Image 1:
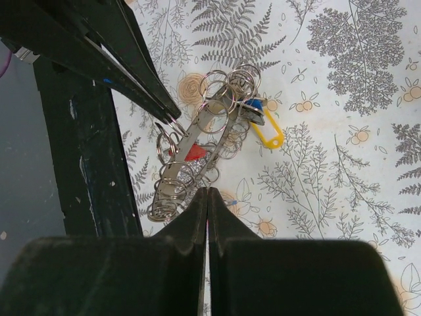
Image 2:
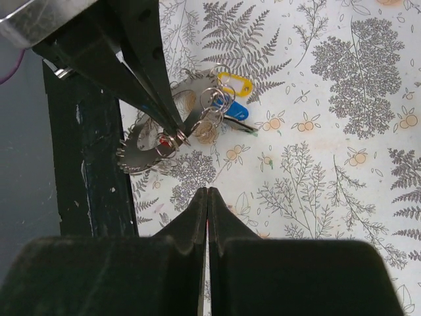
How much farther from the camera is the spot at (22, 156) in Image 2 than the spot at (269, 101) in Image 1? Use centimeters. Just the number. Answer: 12.6
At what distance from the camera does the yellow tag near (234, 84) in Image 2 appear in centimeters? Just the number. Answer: 31.3
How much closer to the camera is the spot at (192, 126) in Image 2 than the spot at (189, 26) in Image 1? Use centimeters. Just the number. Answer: 9.2
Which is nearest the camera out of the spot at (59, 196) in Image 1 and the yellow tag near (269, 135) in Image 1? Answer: yellow tag near (269, 135) in Image 1
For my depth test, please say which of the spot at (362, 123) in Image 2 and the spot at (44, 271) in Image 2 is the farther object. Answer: spot at (362, 123) in Image 2
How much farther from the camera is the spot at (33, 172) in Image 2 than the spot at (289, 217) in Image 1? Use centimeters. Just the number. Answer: 12.8
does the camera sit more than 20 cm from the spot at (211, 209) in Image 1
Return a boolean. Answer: False
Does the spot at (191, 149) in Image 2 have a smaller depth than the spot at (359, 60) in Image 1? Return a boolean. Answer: False
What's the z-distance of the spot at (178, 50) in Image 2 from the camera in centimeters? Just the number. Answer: 34.4
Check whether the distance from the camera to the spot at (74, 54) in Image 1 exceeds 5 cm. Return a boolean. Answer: True
